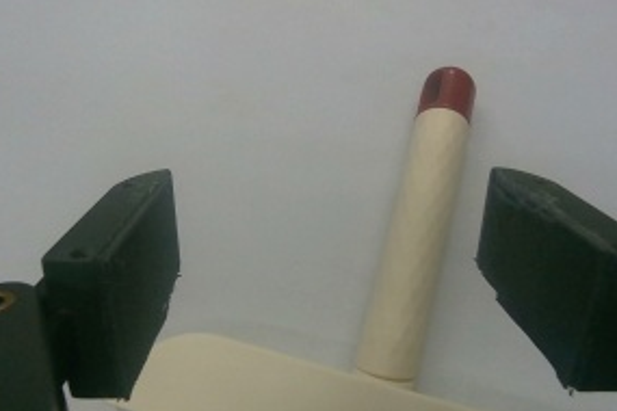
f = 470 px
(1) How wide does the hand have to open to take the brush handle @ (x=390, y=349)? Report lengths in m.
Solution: 0.02 m
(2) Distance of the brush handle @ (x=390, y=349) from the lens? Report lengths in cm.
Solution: 16 cm
